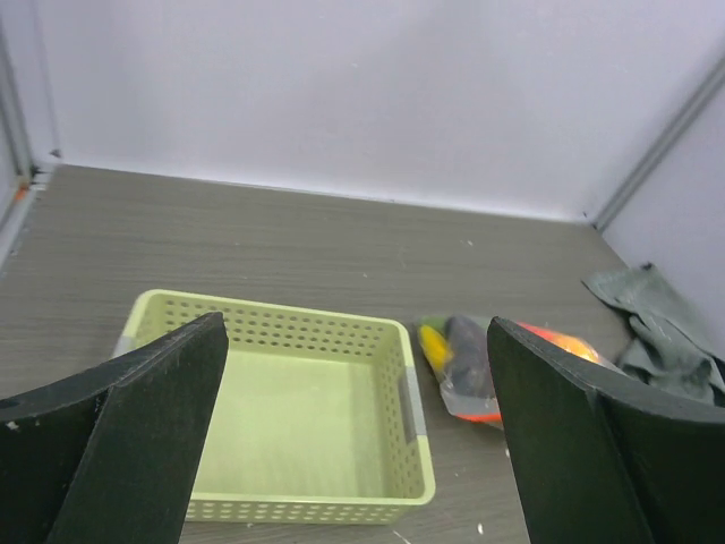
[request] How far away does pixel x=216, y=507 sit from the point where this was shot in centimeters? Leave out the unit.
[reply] 36.8
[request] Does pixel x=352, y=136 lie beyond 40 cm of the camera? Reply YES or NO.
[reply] YES
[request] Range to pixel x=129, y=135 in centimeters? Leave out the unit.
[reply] 71.7
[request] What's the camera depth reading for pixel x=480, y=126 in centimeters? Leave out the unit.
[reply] 85.1
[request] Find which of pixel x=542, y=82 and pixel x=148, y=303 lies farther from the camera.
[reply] pixel x=542, y=82
